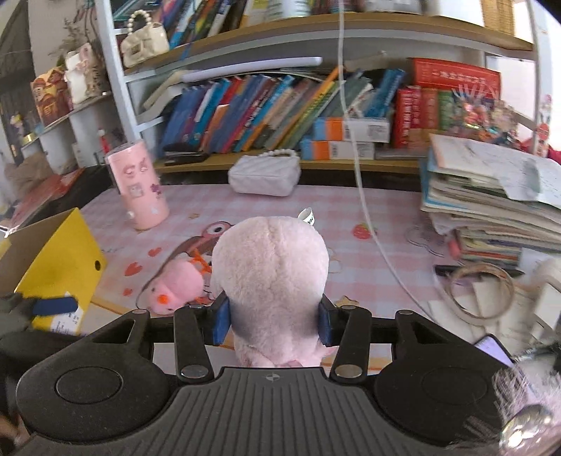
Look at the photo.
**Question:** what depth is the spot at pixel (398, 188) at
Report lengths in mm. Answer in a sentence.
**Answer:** From the viewpoint of this photo, the spot at pixel (398, 188) is 462 mm away.

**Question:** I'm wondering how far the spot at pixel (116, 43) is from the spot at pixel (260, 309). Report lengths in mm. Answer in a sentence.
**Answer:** The vector from the spot at pixel (260, 309) to the spot at pixel (116, 43) has a length of 708 mm.

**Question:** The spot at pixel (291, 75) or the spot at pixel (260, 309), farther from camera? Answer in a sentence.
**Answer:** Given the spot at pixel (291, 75) and the spot at pixel (260, 309), the farther one from the lens is the spot at pixel (291, 75).

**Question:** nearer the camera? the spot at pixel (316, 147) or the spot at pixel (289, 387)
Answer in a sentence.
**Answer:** Looking at the spot at pixel (316, 147) and the spot at pixel (289, 387), what sits nearer the lens is the spot at pixel (289, 387).

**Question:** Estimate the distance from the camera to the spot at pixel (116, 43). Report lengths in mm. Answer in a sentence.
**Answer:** In camera coordinates, the spot at pixel (116, 43) has a depth of 436 mm.

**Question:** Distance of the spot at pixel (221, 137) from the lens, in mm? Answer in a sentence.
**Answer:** By my estimate, the spot at pixel (221, 137) is 602 mm from the camera.

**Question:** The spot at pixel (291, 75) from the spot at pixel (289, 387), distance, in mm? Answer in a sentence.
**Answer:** The 3D distance between the spot at pixel (291, 75) and the spot at pixel (289, 387) comes to 557 mm.

